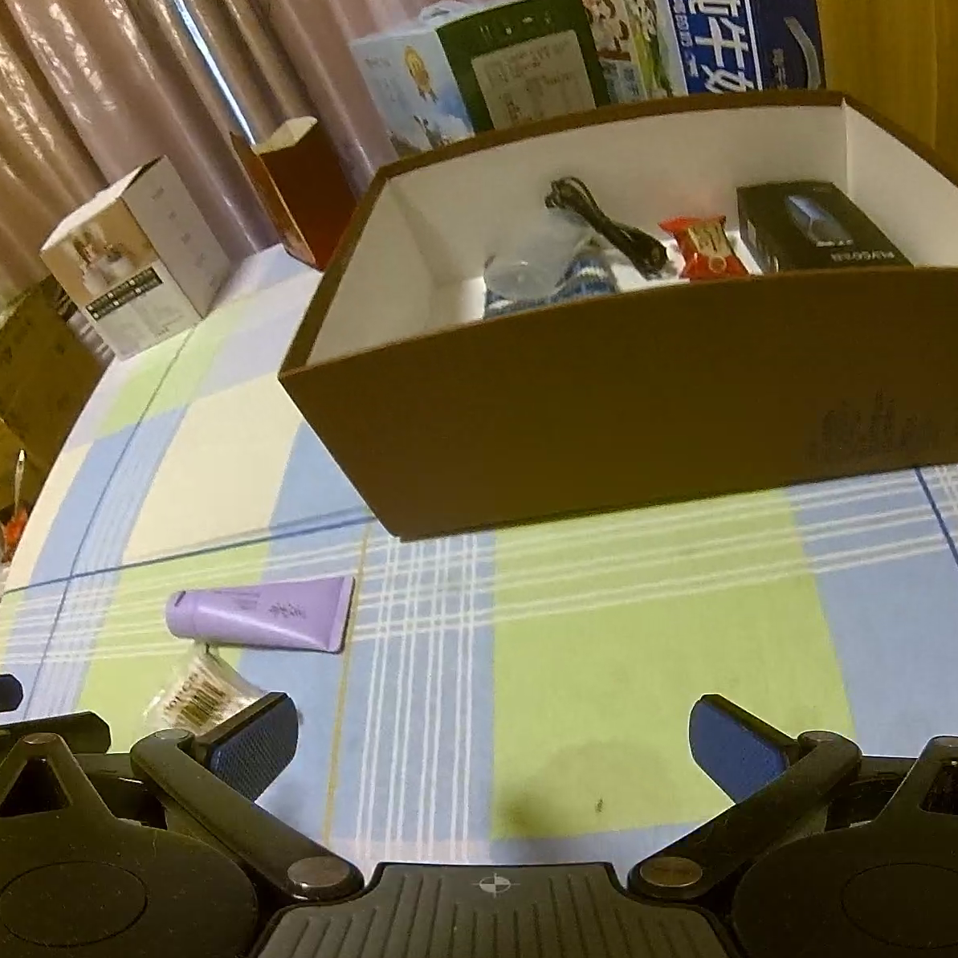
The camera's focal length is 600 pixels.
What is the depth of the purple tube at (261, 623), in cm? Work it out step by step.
Actual size: about 3.3 cm
Opposite edges: (258, 585), (263, 647)
Apparent size = sqrt((263 - 258)^2 + (647 - 585)^2) = 62 px
Depth = focal length * actual size / apparent size = 600 * 3.3 / 62 = 31.9 cm
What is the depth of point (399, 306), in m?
0.354
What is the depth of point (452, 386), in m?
0.226
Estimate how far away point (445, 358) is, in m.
0.213
